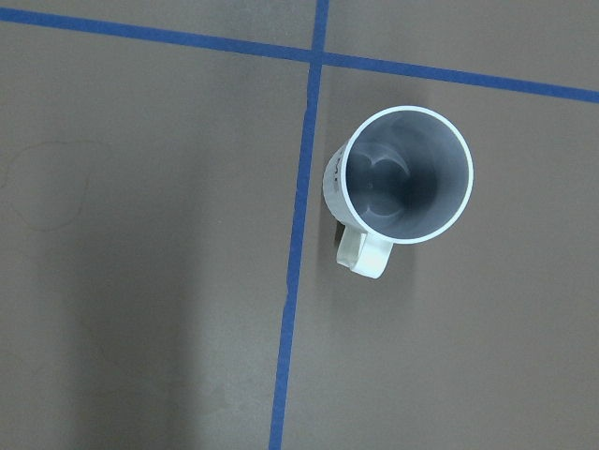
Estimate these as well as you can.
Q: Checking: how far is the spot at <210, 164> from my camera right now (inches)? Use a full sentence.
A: The camera is separated from the spot at <210, 164> by 13.6 in.
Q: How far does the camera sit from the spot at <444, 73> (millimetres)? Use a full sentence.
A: Looking through the camera, the spot at <444, 73> is about 361 mm away.
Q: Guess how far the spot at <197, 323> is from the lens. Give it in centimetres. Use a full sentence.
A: The spot at <197, 323> has a depth from the camera of 34.8 cm.
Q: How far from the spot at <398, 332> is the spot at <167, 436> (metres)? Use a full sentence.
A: In the real scene, the spot at <167, 436> and the spot at <398, 332> are separated by 0.206 m, point to point.
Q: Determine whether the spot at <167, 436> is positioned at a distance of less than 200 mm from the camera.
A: No.
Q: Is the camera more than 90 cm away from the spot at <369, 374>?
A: No.
